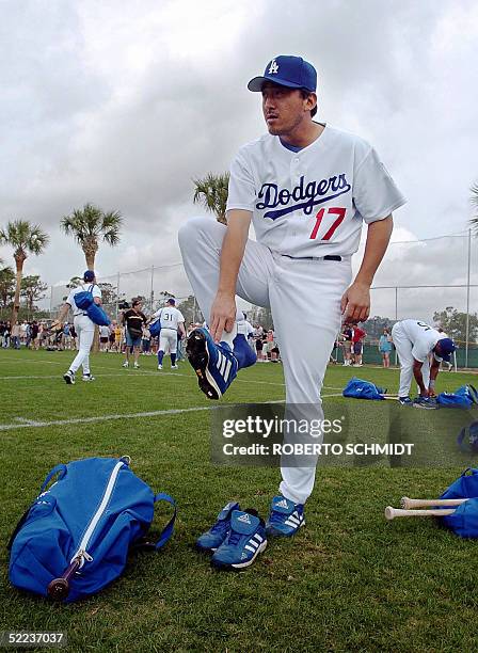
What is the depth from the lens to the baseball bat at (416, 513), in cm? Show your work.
Opposite edges: (384, 513), (453, 513)
Physical size across the line of sight: about 37.4 cm
Apparent size = 453 - 384 = 69 px
Focal length: about 520 px
Depth = focal length * physical size / apparent size = 520 * 37.4 / 69 = 281.9 cm
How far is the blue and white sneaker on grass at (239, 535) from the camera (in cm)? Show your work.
Opposite edges: (238, 510), (238, 569)
Physical size across the line of sight: about 27.7 cm
Apparent size = 569 - 510 = 59 px
Depth = focal length * physical size / apparent size = 520 * 27.7 / 59 = 244.1 cm
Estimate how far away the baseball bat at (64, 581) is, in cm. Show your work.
Opposite edges: (77, 557), (59, 600)
Physical size across the line of sight: about 17.1 cm
Apparent size = sqrt((77 - 59)^2 + (600 - 557)^2) = 47 px
Depth = focal length * physical size / apparent size = 520 * 17.1 / 47 = 189.2 cm
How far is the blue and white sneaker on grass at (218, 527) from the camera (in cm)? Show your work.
Opposite edges: (238, 503), (199, 549)
Physical size across the line of sight: about 29.6 cm
Apparent size = sqrt((238 - 199)^2 + (549 - 503)^2) = 60 px
Depth = focal length * physical size / apparent size = 520 * 29.6 / 60 = 256.5 cm
